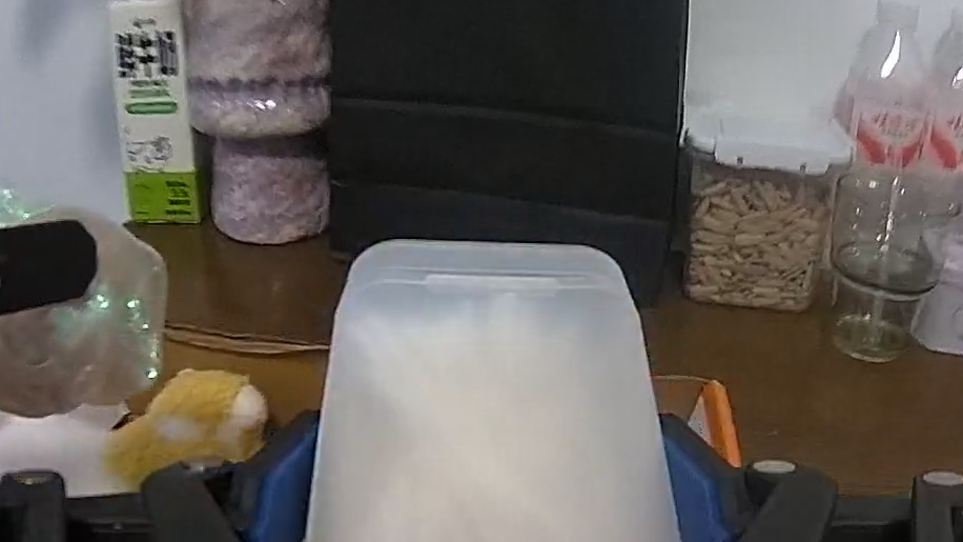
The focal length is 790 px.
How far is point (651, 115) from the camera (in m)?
0.499
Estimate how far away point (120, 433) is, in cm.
30.0
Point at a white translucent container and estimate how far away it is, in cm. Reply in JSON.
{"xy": [491, 482], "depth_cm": 11.0}
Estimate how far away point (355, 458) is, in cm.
11.2
